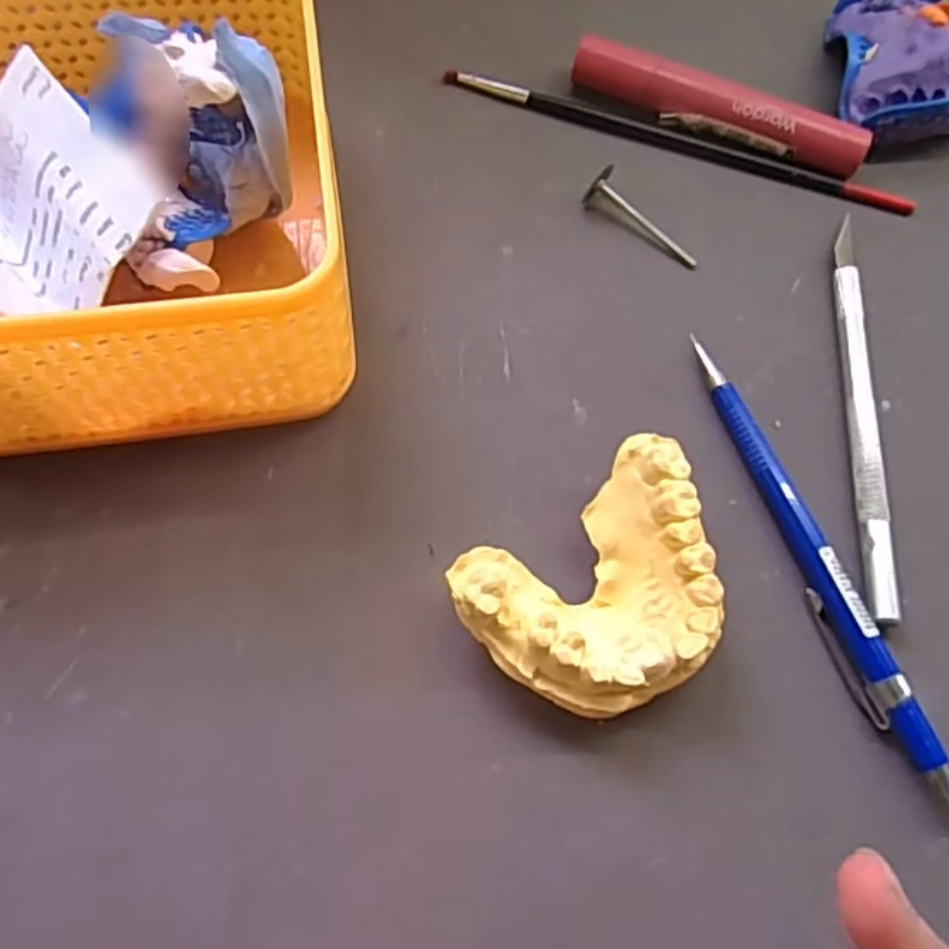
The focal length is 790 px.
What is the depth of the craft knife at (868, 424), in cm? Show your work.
Edges: (842, 222), (887, 628)
Physical span parallel to the image plane ~ 12.3 cm
Span in the image = sqrt((887 - 842)**2 + (628 - 222)**2) = 408 px
Depth = focal length * physical span / span in the image = 790 * 12.3 / 408 = 23.8 cm
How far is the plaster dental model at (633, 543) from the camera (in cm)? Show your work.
Edges: (464, 627), (691, 467)
Physical span parallel to the image plane ~ 7.1 cm
Span in the image = sqrt((691 - 464)**2 + (627 - 467)**2) = 278 px
Depth = focal length * physical span / span in the image = 790 * 7.1 / 278 = 20.2 cm
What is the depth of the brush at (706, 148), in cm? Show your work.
Edges: (443, 74), (914, 210)
Physical span parallel to the image plane ~ 17.7 cm
Span in the image = sqrt((914 - 443)**2 + (210 - 74)**2) = 490 px
Depth = focal length * physical span / span in the image = 790 * 17.7 / 490 = 28.5 cm
